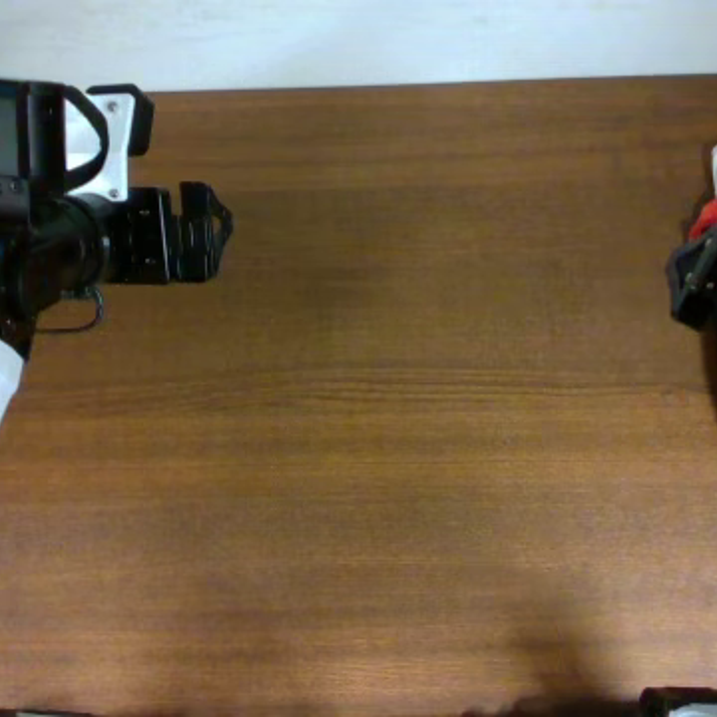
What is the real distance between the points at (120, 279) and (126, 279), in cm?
0.5
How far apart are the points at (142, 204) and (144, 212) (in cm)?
0.5
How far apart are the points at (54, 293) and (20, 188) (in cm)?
5.9
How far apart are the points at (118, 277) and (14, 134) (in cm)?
15.2
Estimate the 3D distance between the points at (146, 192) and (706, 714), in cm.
53.9
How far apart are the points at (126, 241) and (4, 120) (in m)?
0.133
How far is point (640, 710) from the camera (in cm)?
71.1
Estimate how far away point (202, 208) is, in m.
0.613
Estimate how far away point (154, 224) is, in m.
0.598
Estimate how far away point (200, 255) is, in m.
0.615
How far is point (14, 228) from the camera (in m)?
0.458
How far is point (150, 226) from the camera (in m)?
0.600
